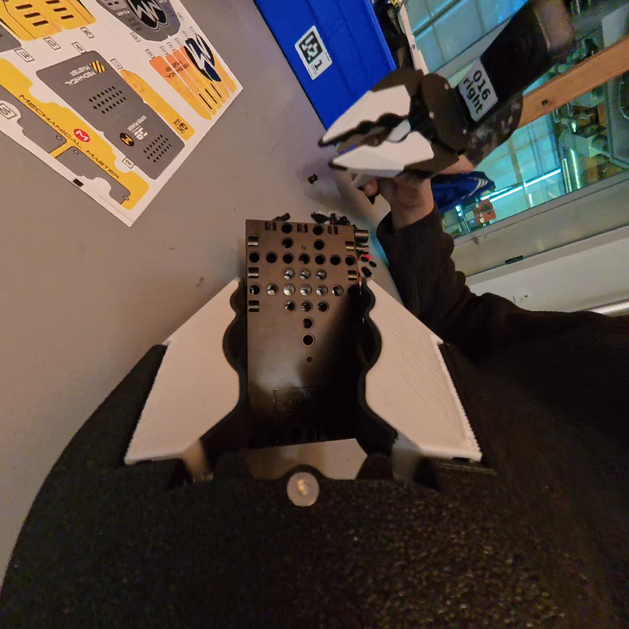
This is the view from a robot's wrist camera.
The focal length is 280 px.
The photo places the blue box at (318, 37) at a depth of 0.32 meters.
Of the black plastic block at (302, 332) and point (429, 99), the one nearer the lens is the black plastic block at (302, 332).
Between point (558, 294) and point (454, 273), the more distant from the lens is point (558, 294).
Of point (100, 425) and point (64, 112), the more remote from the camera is point (64, 112).
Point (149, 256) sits 0.12 meters from the camera.
